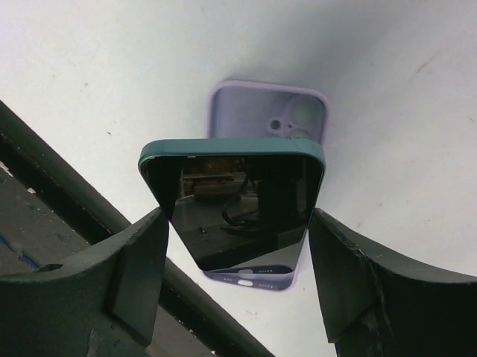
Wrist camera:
The remaining forward travel before the fingers are even with the lilac phone case at (246, 109) is 0.072 m.
